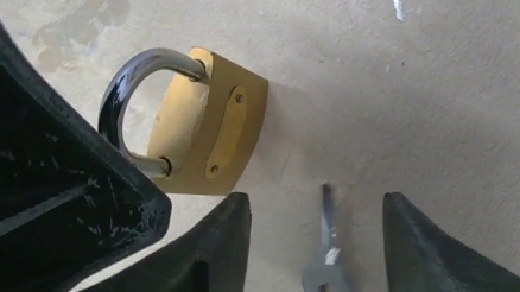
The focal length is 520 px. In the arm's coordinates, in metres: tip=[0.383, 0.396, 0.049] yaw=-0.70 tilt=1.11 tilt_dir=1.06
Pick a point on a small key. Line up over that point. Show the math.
Small key: pixel (328, 285)
Spot straight below the gripper: (352, 210)
Offset right in the picture ≈ -0.009 m
Offset up in the picture ≈ -0.026 m
Picture right, in the arm's axes = (cos(yaw), sin(yaw)) = (cos(-0.70), sin(-0.70)) = (0.765, -0.644)
Picture up, in the arm's axes = (-sin(yaw), cos(yaw)) = (0.644, 0.765)
Move = offset right × picture right + offset up × picture up = -0.009 × (0.765, -0.644) + (-0.026) × (0.644, 0.765) = (-0.024, -0.014) m
Target = tip + move = (0.383, 0.396) + (-0.024, -0.014) = (0.359, 0.382) m
Distance to move = √((-0.024)² + (-0.014)²) = 0.028 m
Lined up before moving (within 0.02 m)? 0.028 ≥ 0.02, so no
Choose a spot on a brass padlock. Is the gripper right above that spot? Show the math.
Brass padlock: pixel (209, 119)
Spot straight below the gripper: (352, 210)
Offset right in the picture ≈ -0.037 m
Offset up in the picture ≈ 0.028 m
Picture right, in the arm's axes = (cos(yaw), sin(yaw)) = (cos(-0.70), sin(-0.70)) = (0.765, -0.644)
Picture up, in the arm's axes = (-sin(yaw), cos(yaw)) = (0.644, 0.765)
Move = offset right × picture right + offset up × picture up = -0.037 × (0.765, -0.644) + 0.028 × (0.644, 0.765) = (-0.010, 0.045) m
Target = tip + move = (0.383, 0.396) + (-0.010, 0.045) = (0.373, 0.441) m
Distance to move = √((-0.010)² + 0.045²) = 0.046 m
Lined up (within 0.02 m)? 0.046 ≥ 0.02, so no
